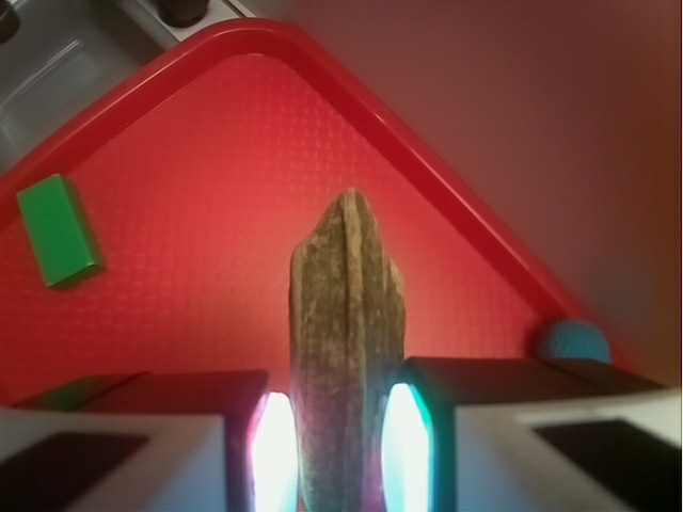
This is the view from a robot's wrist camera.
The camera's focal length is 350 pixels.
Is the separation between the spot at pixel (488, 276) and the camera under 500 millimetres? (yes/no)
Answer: Yes.
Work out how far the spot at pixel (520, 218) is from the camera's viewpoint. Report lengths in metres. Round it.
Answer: 0.22 metres.
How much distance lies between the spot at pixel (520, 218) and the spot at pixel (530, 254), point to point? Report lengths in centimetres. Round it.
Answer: 3 centimetres.
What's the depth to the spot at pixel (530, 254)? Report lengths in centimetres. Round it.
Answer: 23 centimetres.
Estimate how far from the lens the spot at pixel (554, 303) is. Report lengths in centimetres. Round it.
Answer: 23 centimetres.
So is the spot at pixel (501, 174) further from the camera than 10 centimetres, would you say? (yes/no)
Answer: Yes.
